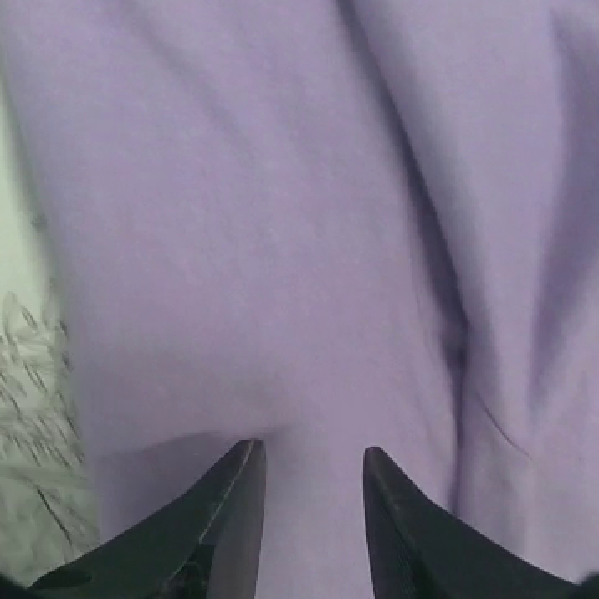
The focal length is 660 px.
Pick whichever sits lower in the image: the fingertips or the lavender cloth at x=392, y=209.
the fingertips
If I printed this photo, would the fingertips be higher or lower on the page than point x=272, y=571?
higher
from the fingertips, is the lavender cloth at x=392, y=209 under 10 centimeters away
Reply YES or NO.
YES
